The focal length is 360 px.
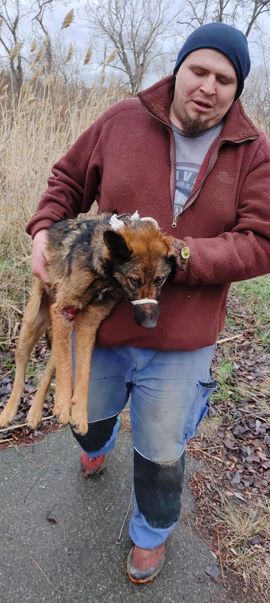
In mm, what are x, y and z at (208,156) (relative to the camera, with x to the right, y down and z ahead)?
(404, -794, 1980)

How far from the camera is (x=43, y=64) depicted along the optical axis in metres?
5.45

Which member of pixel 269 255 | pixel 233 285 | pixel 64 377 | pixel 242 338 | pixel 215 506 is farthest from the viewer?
pixel 233 285

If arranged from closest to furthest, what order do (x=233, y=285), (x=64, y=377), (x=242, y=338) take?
(x=64, y=377) → (x=242, y=338) → (x=233, y=285)

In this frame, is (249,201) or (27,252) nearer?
(249,201)

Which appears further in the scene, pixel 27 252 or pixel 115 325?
pixel 27 252

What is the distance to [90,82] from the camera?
5.70 metres

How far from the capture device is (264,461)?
10.5 ft

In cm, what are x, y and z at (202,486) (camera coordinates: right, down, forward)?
(56, 152, 296)

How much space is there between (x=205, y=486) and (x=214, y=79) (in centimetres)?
290

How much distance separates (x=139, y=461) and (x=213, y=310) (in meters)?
1.02

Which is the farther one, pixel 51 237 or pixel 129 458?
pixel 129 458

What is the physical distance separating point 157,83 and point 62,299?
143 cm

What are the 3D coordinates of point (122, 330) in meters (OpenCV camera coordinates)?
(-0.07, 0.17, 2.15)

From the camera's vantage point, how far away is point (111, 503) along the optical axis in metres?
2.78

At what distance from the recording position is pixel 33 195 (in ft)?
16.9

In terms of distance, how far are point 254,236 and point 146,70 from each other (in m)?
14.2

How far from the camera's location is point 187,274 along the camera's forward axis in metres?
1.89

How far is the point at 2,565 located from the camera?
228cm

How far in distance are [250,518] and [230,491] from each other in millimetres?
293

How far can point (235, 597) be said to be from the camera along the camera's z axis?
225 centimetres

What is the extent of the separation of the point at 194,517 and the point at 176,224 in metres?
2.18

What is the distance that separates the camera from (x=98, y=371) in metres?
2.37
